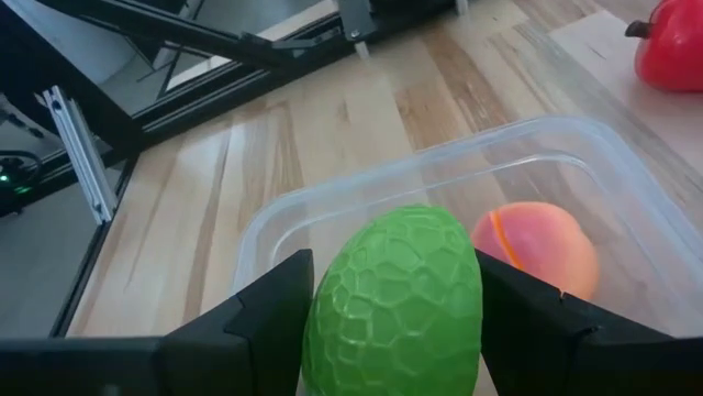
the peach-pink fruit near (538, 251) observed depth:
0.142m
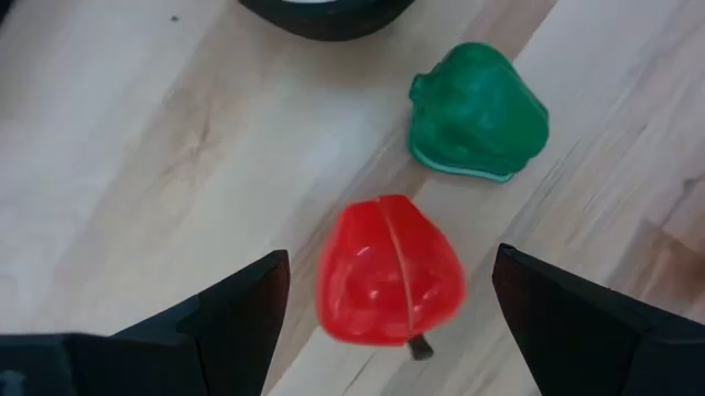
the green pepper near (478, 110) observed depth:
0.126m
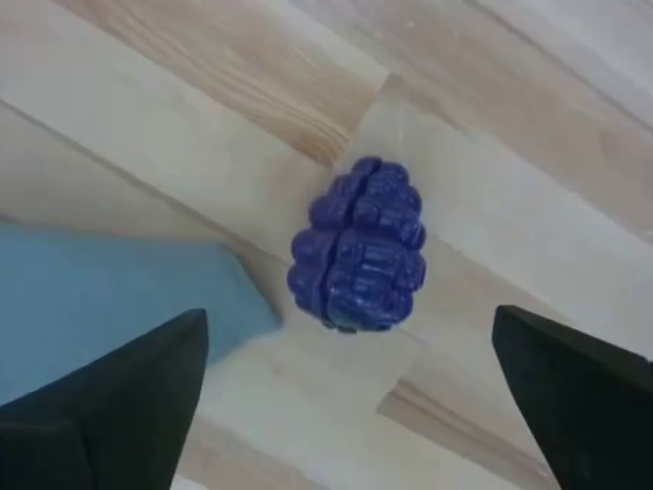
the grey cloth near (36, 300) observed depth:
0.167m
